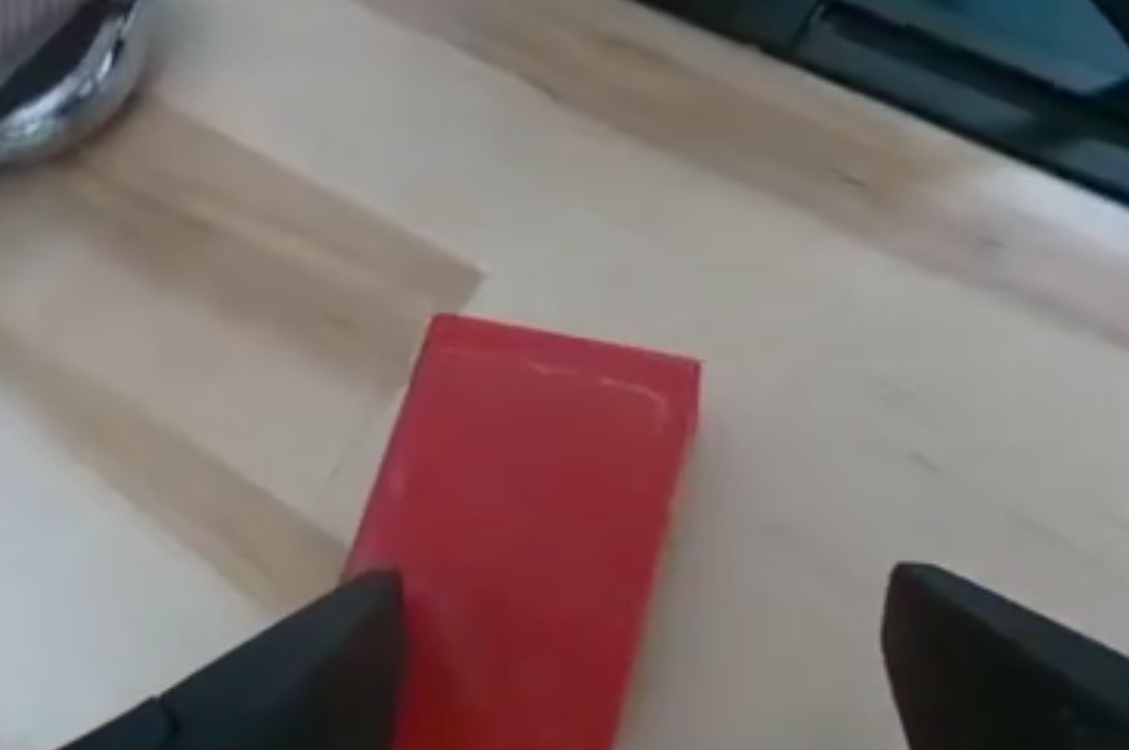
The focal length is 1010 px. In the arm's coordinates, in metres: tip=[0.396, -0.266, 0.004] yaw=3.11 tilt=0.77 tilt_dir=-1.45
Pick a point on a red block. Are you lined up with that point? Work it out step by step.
Red block: pixel (531, 596)
Spot straight below the gripper: (657, 609)
Gap right in the image ~ -0.013 m
Gap up in the image ~ 0.002 m
Image right, in the arm's axes = (cos(yaw), sin(yaw)) = (cos(3.11), sin(3.11)) = (-1.000, 0.032)
Image up, in the arm's axes = (-sin(yaw), cos(yaw)) = (-0.032, -1.000)
Move = gap right * image right + gap up * image up = -0.013 * (-1.000, 0.032) + 0.002 * (-0.032, -1.000) = (0.013, -0.002) m
Goal = tip + move = (0.396, -0.266) + (0.013, -0.002) = (0.409, -0.268) m
Distance to move = sqrt(0.013**2 + (-0.002)**2) = 0.013 m
Lined up (within 0.02 m)? 0.013 < 0.02, so yes
